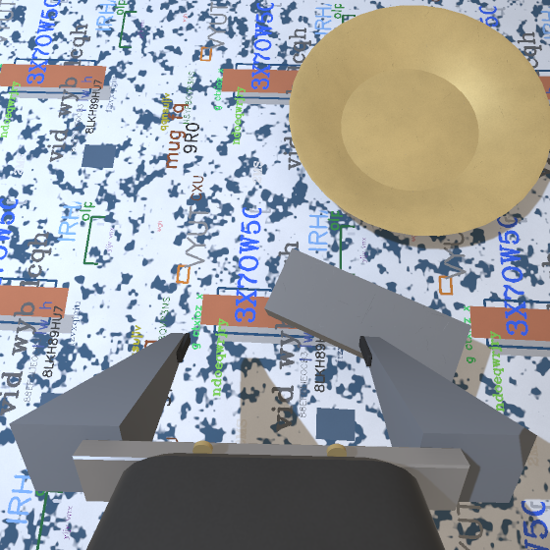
Operator: Is point column 434, row 187 farther from the camera than the block at column 363, row 313? Format: JSON
Robot: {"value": true}
Operator: Check whether the distance from the camera to point column 226, row 170 is below 10 centimetres. Format: JSON
Robot: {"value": false}
Operator: I want to know how far the plate at column 419, row 120 is from the camera. Give it in centimetres. Format: JSON
Robot: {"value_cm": 22.4}
Operator: What's the depth of point column 496, row 354 in this frame? Give it in centimetres. Format: JSON
Robot: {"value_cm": 19.8}
Operator: What distance separates point column 548, row 427 from the camera? Give it in centimetres. Format: JSON
Robot: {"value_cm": 18.9}
